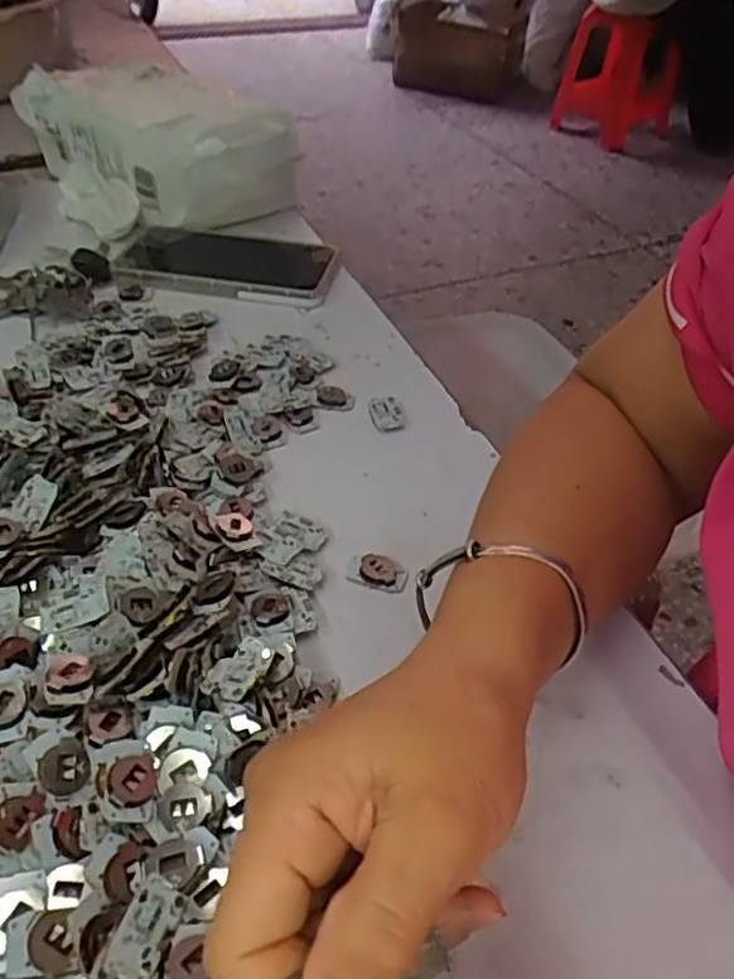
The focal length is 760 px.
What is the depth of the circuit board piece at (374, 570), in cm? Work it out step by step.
Edges: (349, 563), (407, 581)
Physical size ~ 3.0 cm
Size in the image = sqrt((407 - 349)**2 + (581 - 563)**2) = 61 px
Distance from the camera = focal length * physical size / size in the image = 760 * 3.0 / 61 = 37.4 cm
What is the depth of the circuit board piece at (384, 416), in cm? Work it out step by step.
Edges: (369, 414), (404, 414)
Physical size ~ 2.2 cm
Size in the image = 404 - 369 = 35 px
Distance from the camera = focal length * physical size / size in the image = 760 * 2.2 / 35 = 47.8 cm
